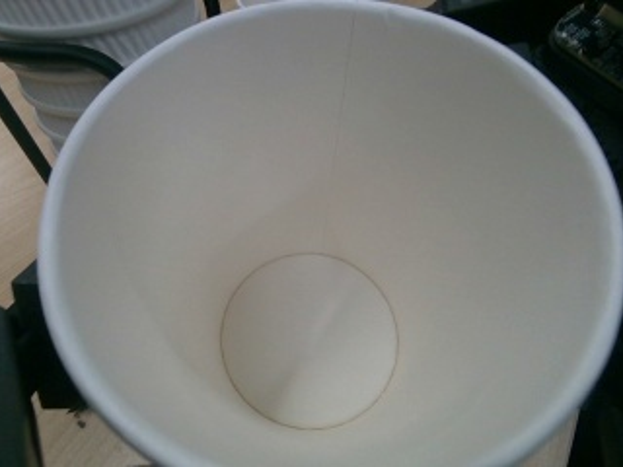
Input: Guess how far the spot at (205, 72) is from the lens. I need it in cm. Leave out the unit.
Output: 8.6
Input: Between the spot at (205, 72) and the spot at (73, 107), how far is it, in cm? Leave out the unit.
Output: 9.0
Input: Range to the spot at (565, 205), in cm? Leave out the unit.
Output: 7.5
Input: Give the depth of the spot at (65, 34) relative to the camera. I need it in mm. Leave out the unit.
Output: 125
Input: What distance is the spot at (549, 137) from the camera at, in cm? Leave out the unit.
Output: 7.6
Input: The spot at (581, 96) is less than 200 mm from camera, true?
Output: Yep.
